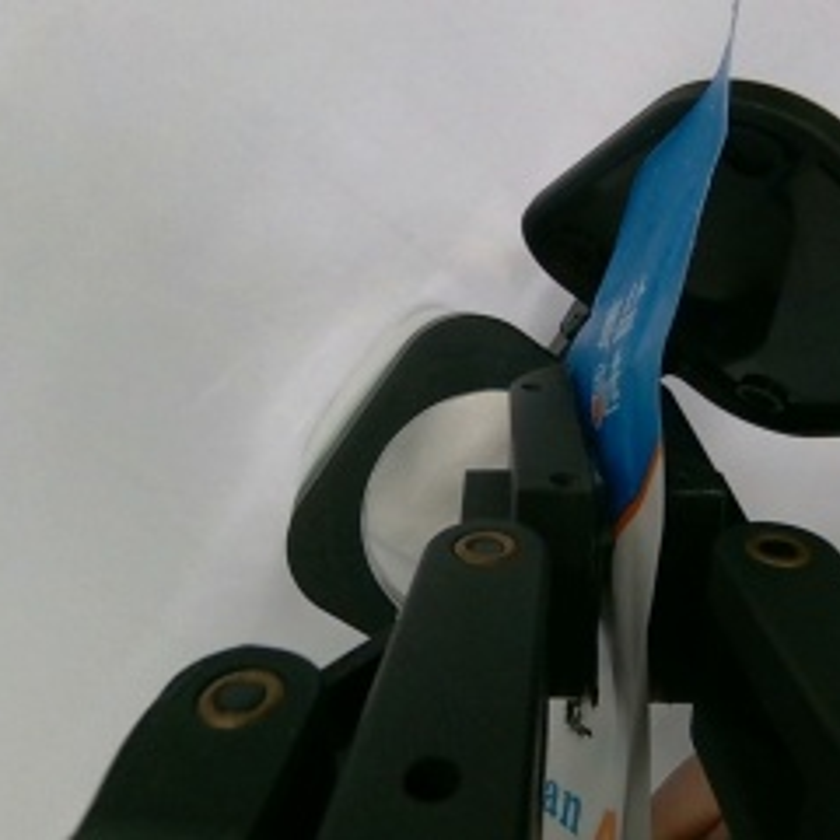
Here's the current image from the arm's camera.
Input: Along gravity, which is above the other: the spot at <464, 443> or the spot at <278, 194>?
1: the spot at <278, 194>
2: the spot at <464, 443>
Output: 2
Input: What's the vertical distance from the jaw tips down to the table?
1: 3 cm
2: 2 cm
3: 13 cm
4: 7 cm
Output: 3
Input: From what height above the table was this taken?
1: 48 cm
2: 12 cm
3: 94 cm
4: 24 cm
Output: 4
